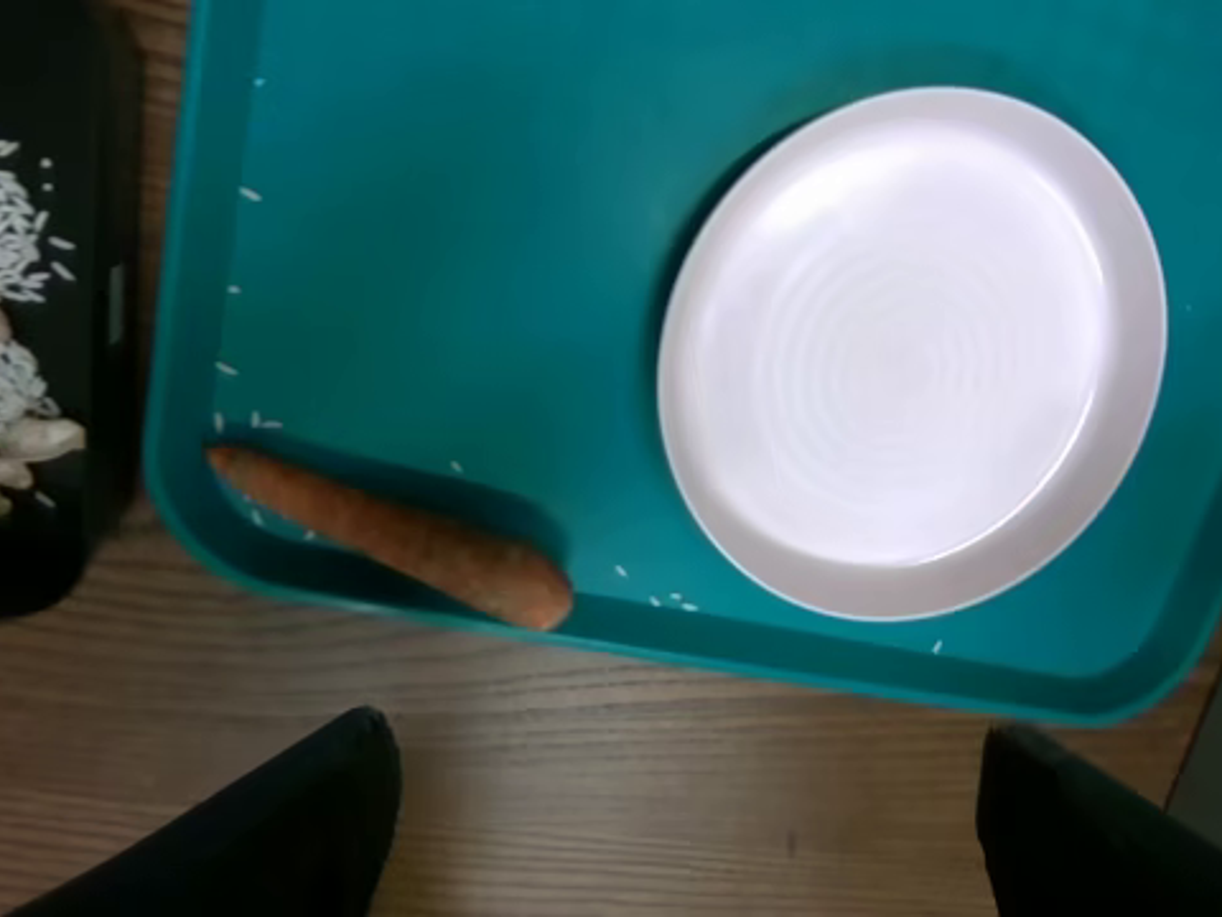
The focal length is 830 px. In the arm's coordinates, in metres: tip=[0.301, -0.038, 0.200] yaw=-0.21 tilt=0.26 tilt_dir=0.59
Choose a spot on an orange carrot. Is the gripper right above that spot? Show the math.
Orange carrot: at (482, 569)
Going straight down, the gripper lands at: (585, 401)
Gap right in the image ≈ -0.037 m
Gap up in the image ≈ -0.050 m
Image right, in the arm's axes = (cos(yaw), sin(yaw)) = (cos(-0.21), sin(-0.21)) = (0.978, -0.208)
Image up, in the arm's axes = (-sin(yaw), cos(yaw)) = (0.208, 0.978)
Move = gap right × image right + gap up × image up = -0.037 × (0.978, -0.208) + (-0.050) × (0.208, 0.978) = (-0.047, -0.041) m
New position = tip + move = (0.301, -0.038) + (-0.047, -0.041) = (0.254, -0.079) m
Distance to move = √((-0.047)² + (-0.041)²) = 0.062 m
Lined up (within 0.02 m)? 0.062 ≥ 0.02, so no
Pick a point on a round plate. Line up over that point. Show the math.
Round plate: at (912, 340)
Going straight down, the gripper lands at: (585, 401)
Gap right in the image ≈ 0.118 m
Gap up in the image ≈ 0.020 m
Image right, in the arm's axes = (cos(yaw), sin(yaw)) = (cos(-0.21), sin(-0.21)) = (0.978, -0.208)
Image up, in the arm's axes = (-sin(yaw), cos(yaw)) = (0.208, 0.978)
Move = gap right × image right + gap up × image up = 0.118 × (0.978, -0.208) + 0.020 × (0.208, 0.978) = (0.120, -0.005) m
New position = tip + move = (0.301, -0.038) + (0.120, -0.005) = (0.421, -0.043) m
Distance to move = √(0.120² + (-0.005)²) = 0.120 m
Lined up before moving (within 0.02 m)? 0.120 ≥ 0.02, so no
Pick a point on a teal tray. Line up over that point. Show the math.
Teal tray: at (490, 149)
Going straight down, the gripper lands at: (585, 401)
Gap right in the image ≈ -0.029 m
Gap up in the image ≈ 0.083 m
Image right, in the arm's axes = (cos(yaw), sin(yaw)) = (cos(-0.21), sin(-0.21)) = (0.978, -0.208)
Image up, in the arm's axes = (-sin(yaw), cos(yaw)) = (0.208, 0.978)
Move = gap right × image right + gap up × image up = -0.029 × (0.978, -0.208) + 0.083 × (0.208, 0.978) = (-0.011, 0.087) m
New position = tip + move = (0.301, -0.038) + (-0.011, 0.087) = (0.290, 0.049) m
Distance to move = √((-0.011)² + 0.087²) = 0.088 m
Lined up before moving (within 0.02 m)? 0.088 ≥ 0.02, so no
